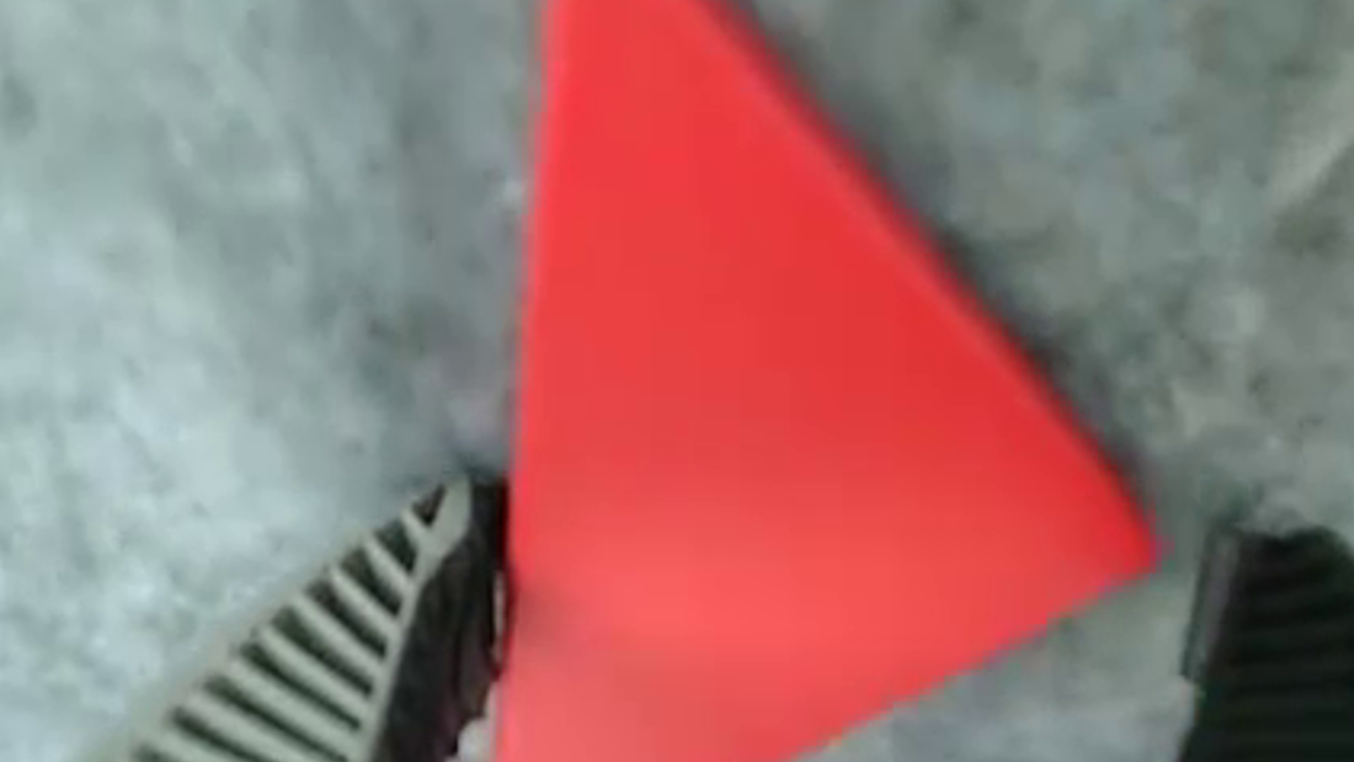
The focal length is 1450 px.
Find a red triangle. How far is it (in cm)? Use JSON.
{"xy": [805, 494], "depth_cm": 11.2}
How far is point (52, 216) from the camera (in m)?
0.104
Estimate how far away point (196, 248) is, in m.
0.106
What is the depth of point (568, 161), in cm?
9.9
